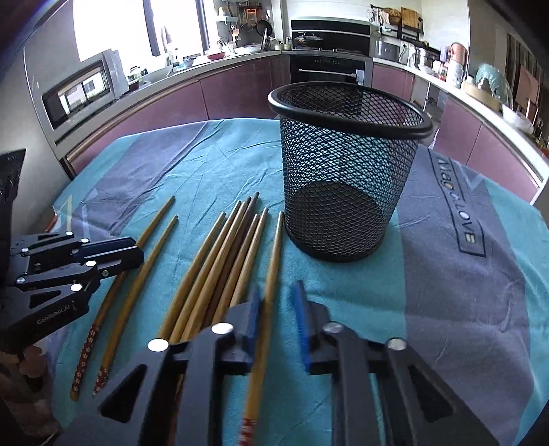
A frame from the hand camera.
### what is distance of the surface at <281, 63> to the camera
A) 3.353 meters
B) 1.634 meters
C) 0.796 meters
B

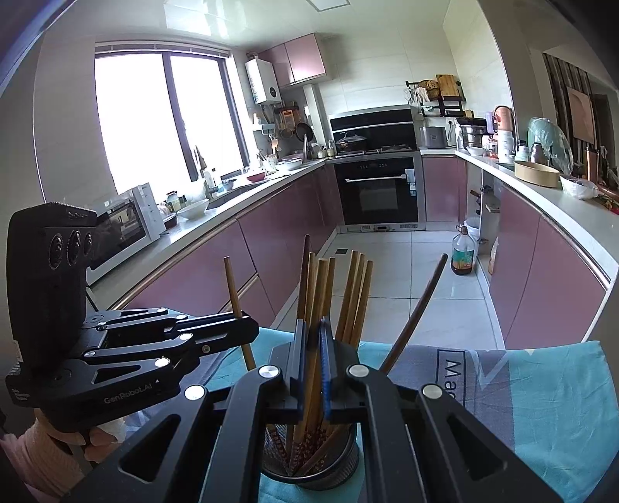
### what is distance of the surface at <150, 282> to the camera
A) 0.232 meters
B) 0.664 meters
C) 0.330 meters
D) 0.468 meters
B

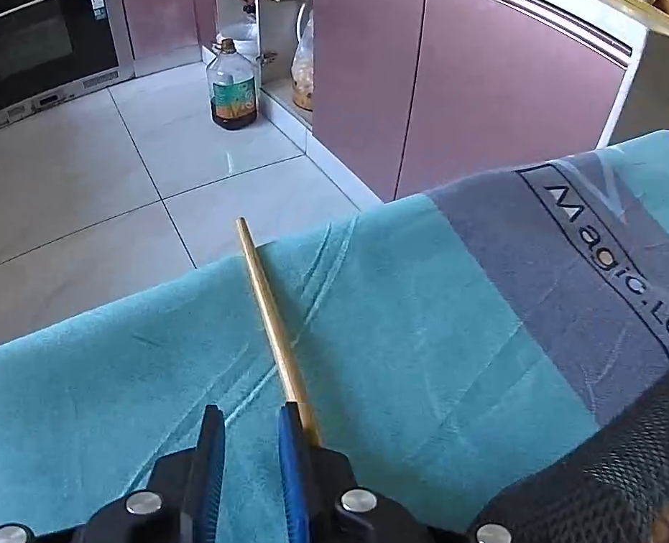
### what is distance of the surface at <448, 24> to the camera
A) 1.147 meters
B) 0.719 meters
B

